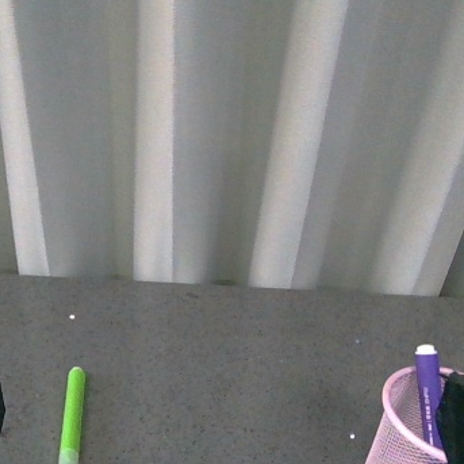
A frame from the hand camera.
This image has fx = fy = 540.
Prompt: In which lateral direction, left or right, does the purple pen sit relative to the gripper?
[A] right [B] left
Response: A

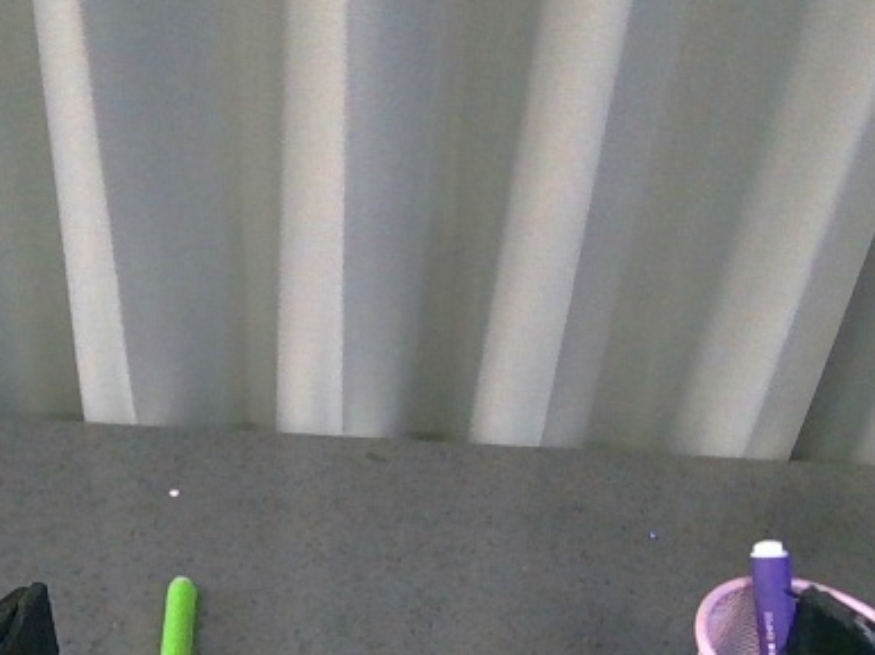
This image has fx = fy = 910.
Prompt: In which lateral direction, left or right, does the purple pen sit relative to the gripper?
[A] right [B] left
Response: A

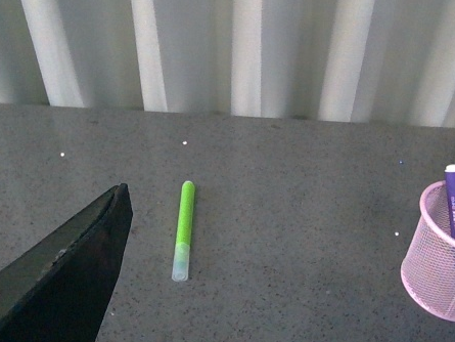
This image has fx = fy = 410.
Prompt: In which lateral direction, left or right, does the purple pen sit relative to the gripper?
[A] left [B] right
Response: B

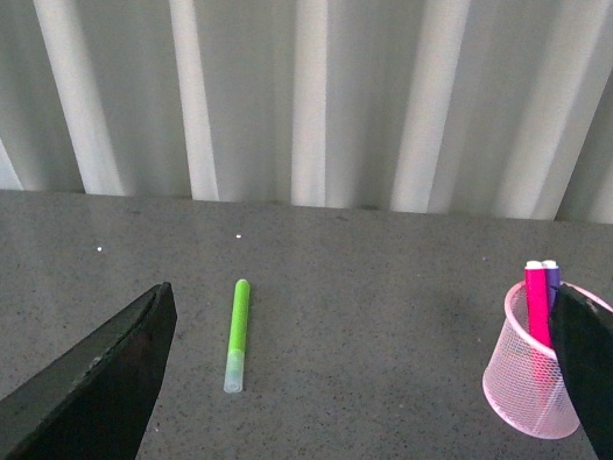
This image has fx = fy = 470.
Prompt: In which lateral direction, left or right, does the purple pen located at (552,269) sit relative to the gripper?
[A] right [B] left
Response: A

